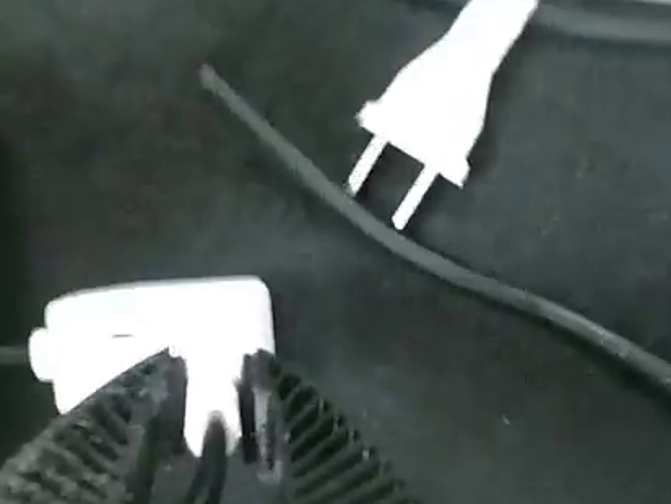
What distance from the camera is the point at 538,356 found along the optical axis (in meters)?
0.17

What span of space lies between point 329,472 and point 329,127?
0.09m

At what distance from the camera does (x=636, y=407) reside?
17.5cm

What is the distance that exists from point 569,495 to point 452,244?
6.5cm

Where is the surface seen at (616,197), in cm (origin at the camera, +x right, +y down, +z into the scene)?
(6.1, -1.2, 17.0)

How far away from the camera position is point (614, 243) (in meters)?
0.17

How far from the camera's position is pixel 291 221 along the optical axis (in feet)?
0.58

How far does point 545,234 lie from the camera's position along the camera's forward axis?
172 mm

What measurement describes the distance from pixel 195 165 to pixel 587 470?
0.12 meters

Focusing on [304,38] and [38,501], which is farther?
[304,38]

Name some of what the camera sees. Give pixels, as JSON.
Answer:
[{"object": "white socket", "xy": [150, 322]}]

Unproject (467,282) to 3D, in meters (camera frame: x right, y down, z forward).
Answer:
(0.030, 0.007, 0.173)

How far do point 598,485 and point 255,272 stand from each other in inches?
3.69

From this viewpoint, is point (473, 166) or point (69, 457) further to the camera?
point (473, 166)

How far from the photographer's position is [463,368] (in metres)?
0.18

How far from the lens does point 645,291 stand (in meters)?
0.17

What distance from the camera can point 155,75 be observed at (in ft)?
0.57
